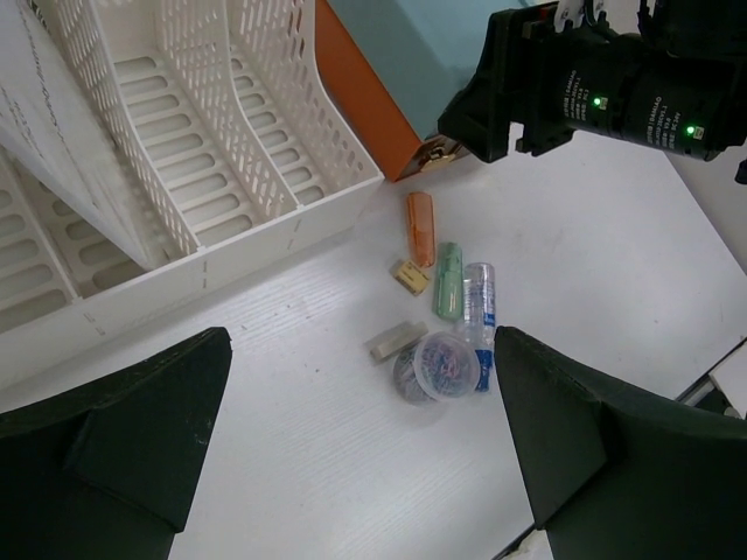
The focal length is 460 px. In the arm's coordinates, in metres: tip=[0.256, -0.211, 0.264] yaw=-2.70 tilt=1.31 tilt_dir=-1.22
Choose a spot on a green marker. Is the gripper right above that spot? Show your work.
Green marker: pixel (449, 279)
Where the gripper would land: (265, 424)
Offset right in the image ≈ 0.170 m
Offset up in the image ≈ 0.146 m
Image right, in the arm's axes = (cos(yaw), sin(yaw)) = (cos(-2.70), sin(-2.70)) = (-0.904, -0.427)
Image up, in the arm's axes = (-sin(yaw), cos(yaw)) = (0.427, -0.904)
Move = offset right * image right + offset up * image up = 0.170 * (-0.904, -0.427) + 0.146 * (0.427, -0.904) = (-0.091, -0.205) m
Target = tip + move = (0.256, -0.211) + (-0.091, -0.205) = (0.165, -0.416) m
Length of the move = sqrt((-0.091)^2 + (-0.205)^2) = 0.224 m
Lined up (within 0.02 m)? 0.224 >= 0.02, so no
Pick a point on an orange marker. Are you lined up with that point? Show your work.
Orange marker: pixel (421, 226)
Where the gripper would land: (265, 424)
Offset right in the image ≈ 0.140 m
Offset up in the image ≈ 0.201 m
Image right, in the arm's axes = (cos(yaw), sin(yaw)) = (cos(-2.70), sin(-2.70)) = (-0.904, -0.427)
Image up, in the arm's axes = (-sin(yaw), cos(yaw)) = (0.427, -0.904)
Move = offset right * image right + offset up * image up = 0.140 * (-0.904, -0.427) + 0.201 * (0.427, -0.904) = (-0.041, -0.241) m
Target = tip + move = (0.256, -0.211) + (-0.041, -0.241) = (0.215, -0.452) m
Length of the move = sqrt((-0.041)^2 + (-0.241)^2) = 0.244 m
Lined up (within 0.02 m)? 0.244 >= 0.02, so no
